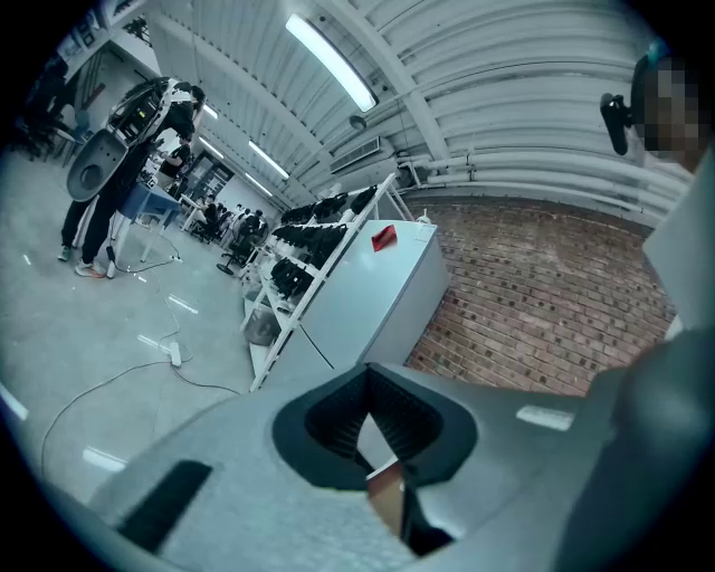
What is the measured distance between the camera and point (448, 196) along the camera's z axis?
1688mm

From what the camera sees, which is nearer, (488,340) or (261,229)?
(488,340)

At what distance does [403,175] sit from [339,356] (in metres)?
2.10

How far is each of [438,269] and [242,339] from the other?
1.91 meters

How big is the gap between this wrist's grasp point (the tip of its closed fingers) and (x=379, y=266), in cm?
77.1

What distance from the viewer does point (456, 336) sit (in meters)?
1.01

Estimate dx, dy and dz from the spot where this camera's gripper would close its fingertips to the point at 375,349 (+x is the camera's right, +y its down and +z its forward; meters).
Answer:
(0.046, 0.265, 0.651)

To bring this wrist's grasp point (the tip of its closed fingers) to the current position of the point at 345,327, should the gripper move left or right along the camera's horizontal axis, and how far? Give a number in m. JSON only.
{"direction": "left", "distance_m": 0.098}

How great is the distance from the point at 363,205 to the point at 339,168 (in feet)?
5.63

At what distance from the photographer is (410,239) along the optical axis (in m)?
0.83

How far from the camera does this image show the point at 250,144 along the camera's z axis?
100.39 inches

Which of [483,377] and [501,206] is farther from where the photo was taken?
[501,206]

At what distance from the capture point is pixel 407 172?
180.0 centimetres

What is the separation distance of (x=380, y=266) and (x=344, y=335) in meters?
0.39

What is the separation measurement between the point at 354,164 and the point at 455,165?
146.5 centimetres

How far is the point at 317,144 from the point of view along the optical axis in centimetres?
239.4

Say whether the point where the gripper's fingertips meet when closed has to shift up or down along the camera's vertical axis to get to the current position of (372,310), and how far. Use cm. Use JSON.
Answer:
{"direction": "down", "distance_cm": 7.6}

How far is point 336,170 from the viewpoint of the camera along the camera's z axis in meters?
2.42

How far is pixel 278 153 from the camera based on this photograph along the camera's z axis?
3171 mm

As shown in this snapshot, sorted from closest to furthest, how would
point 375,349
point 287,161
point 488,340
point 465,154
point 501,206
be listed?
1. point 375,349
2. point 488,340
3. point 501,206
4. point 465,154
5. point 287,161

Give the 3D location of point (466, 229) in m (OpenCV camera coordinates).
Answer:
(0.917, -0.469, 1.352)

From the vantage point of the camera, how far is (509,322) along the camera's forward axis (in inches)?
33.18

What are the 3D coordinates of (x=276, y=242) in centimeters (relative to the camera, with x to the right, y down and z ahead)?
(-127.8, -56.3, 226.5)

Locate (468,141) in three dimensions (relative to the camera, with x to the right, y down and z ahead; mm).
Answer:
(1067, -1440, 1264)

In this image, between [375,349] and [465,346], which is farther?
[465,346]

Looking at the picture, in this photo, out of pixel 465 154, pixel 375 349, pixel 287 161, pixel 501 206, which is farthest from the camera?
pixel 287 161

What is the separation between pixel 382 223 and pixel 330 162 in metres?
2.60
